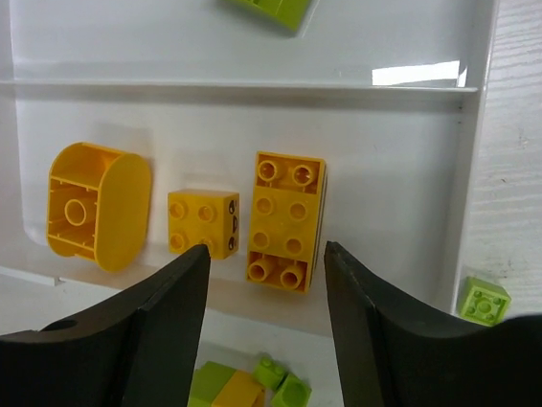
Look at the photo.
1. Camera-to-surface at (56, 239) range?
19.2 centimetres
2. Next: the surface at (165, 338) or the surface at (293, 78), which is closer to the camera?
the surface at (165, 338)
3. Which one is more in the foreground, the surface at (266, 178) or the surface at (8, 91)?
the surface at (266, 178)
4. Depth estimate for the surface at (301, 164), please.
17.3 centimetres
